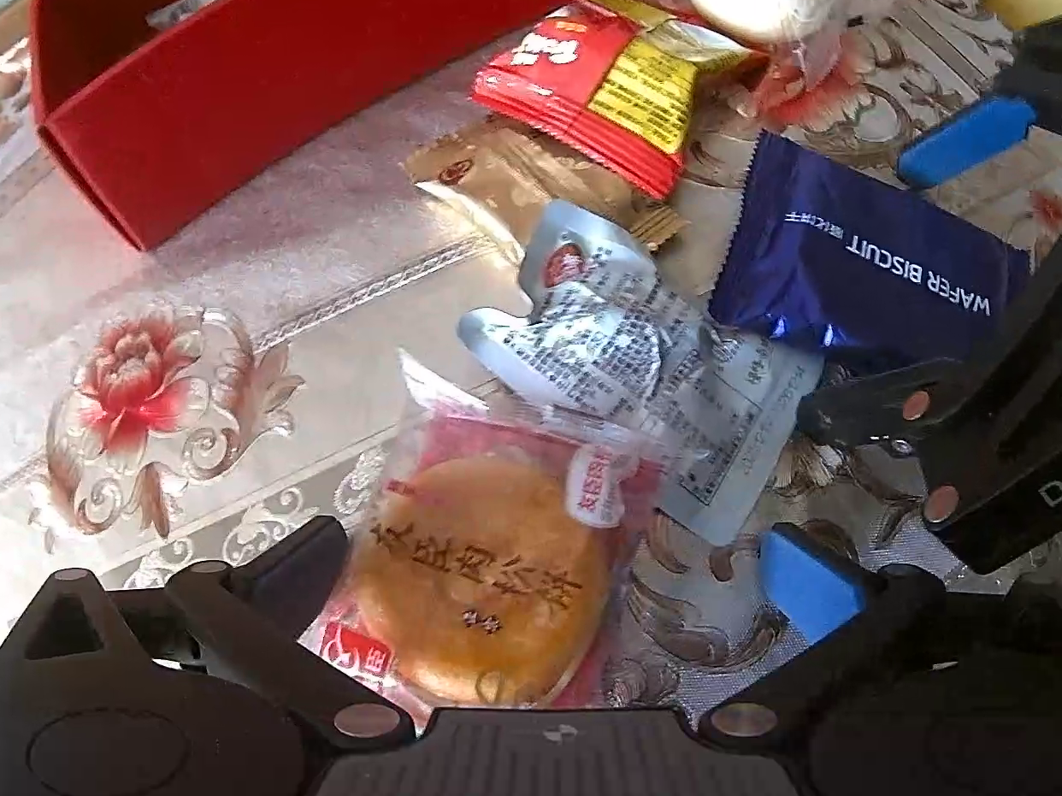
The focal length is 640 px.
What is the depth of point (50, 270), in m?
0.192
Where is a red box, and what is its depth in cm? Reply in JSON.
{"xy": [159, 126], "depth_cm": 16.0}
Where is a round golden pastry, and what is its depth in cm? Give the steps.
Location: (477, 577)
Edge pixels: (372, 524), (593, 638)
Apparent size = √((593 - 372)² + (638 - 524)²) = 249 px
Real size ≈ 5.2 cm
Depth = focal length · real size / apparent size = 640 · 5.2 / 249 = 13.4 cm
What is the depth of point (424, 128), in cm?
21.1
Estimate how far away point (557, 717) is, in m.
0.062
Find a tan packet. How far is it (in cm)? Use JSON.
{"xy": [501, 172], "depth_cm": 18.7}
